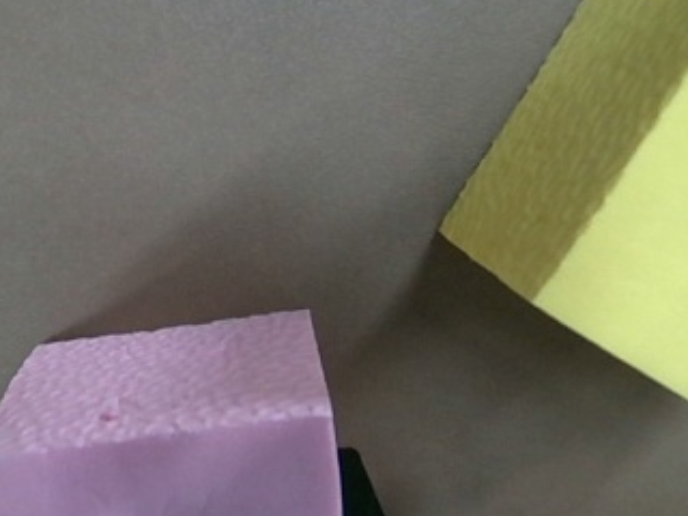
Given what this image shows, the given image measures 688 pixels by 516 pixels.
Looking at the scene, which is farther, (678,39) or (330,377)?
(330,377)

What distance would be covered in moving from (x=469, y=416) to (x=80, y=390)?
86 mm

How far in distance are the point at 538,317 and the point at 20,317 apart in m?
0.112

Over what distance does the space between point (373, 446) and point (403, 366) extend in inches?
0.75

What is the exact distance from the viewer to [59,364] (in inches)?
6.39

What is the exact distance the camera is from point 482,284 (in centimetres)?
18.4

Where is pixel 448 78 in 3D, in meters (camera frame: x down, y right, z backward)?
(-0.037, 0.021, -0.174)

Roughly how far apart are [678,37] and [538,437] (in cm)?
9.7

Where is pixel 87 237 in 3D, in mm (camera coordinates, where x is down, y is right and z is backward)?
(-4, -55, -173)

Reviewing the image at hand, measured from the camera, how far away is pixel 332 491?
131 millimetres

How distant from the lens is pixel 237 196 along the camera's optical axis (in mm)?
175

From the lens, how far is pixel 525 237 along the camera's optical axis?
138 mm

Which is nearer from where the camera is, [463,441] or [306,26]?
[306,26]

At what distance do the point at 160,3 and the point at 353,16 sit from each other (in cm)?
4.0

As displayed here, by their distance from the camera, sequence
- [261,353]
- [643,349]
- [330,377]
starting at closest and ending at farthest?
[643,349] < [261,353] < [330,377]

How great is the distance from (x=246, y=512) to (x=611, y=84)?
0.090m

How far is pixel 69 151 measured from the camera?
169 millimetres

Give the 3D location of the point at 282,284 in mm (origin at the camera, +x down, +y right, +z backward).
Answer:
(6, -14, -180)

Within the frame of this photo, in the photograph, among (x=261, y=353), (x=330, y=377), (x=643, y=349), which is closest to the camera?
(x=643, y=349)

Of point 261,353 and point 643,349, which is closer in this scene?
point 643,349

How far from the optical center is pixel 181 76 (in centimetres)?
16.8

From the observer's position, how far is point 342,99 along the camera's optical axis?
173 mm

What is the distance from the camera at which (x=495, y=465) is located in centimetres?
19.3
